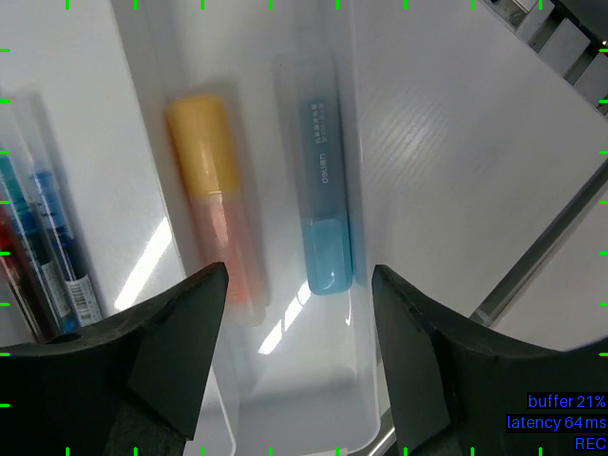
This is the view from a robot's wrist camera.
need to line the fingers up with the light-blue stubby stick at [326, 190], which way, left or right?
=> right
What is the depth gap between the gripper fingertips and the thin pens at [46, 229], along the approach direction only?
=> 1.1 inches
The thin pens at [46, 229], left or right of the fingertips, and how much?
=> 4.7 inches left
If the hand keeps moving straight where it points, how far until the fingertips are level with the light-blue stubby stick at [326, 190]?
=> 2.0 inches
